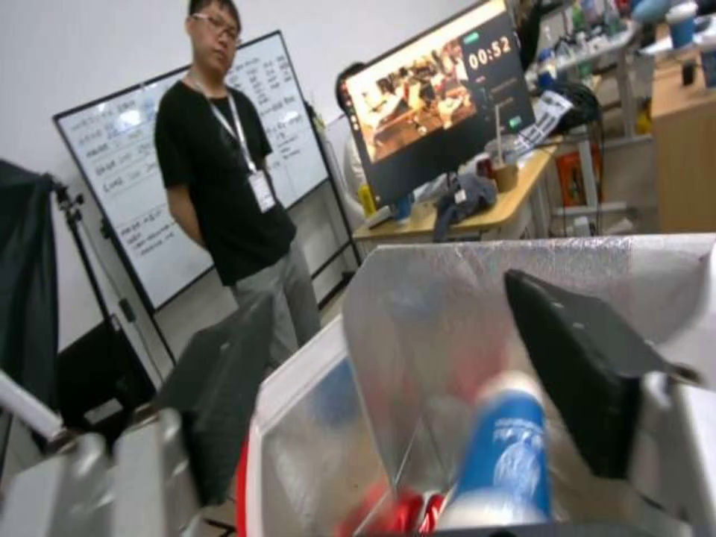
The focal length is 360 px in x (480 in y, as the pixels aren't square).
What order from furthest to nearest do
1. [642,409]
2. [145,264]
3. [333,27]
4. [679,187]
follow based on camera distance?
[333,27]
[145,264]
[679,187]
[642,409]

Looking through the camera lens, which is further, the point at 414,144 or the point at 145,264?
the point at 145,264

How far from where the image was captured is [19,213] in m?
0.87

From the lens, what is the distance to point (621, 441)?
8.9cm

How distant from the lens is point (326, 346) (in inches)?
16.11

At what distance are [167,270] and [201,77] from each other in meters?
1.04

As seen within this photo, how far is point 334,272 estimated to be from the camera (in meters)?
2.96

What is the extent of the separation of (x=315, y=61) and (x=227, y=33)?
1625mm

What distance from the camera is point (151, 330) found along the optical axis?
83.97 inches

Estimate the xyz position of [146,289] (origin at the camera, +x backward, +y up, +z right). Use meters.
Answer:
(-2.039, -0.072, -1.184)

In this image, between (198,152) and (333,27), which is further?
(333,27)

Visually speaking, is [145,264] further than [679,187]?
Yes

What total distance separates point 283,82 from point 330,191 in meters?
0.69

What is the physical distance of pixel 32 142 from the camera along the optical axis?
181.5 centimetres

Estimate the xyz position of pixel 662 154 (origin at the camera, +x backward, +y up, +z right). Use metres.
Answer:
(-1.097, 0.267, 0.928)

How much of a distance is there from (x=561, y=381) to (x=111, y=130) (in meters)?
2.34

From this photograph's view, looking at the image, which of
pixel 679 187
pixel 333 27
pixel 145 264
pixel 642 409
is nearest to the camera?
pixel 642 409

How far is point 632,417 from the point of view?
0.283 ft

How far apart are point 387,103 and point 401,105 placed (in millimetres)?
48

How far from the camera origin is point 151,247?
80.55 inches

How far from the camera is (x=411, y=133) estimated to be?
1247 millimetres

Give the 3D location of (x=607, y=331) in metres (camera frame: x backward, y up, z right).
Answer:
(-0.099, -0.012, 0.068)
